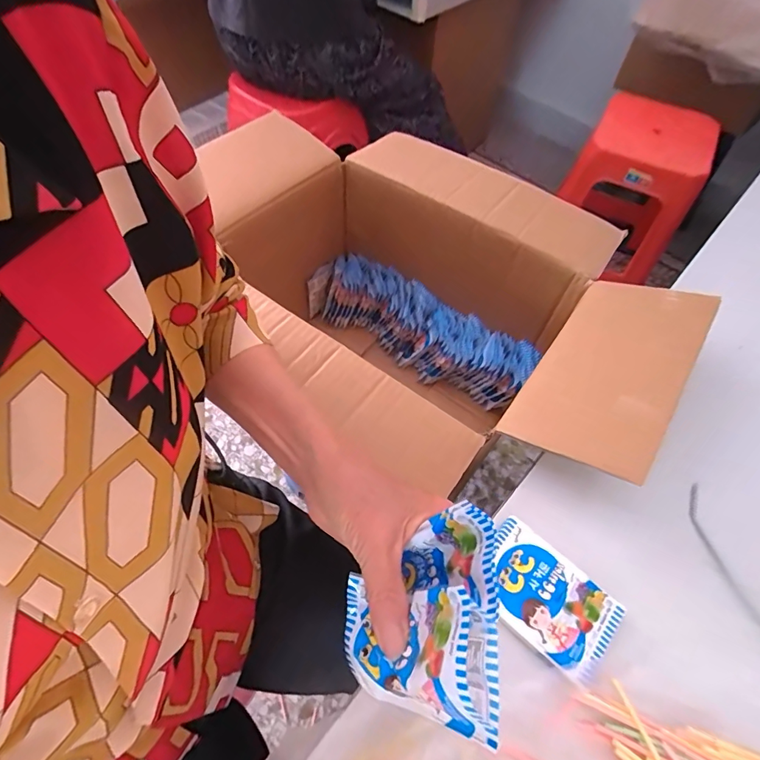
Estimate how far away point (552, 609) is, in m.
0.329
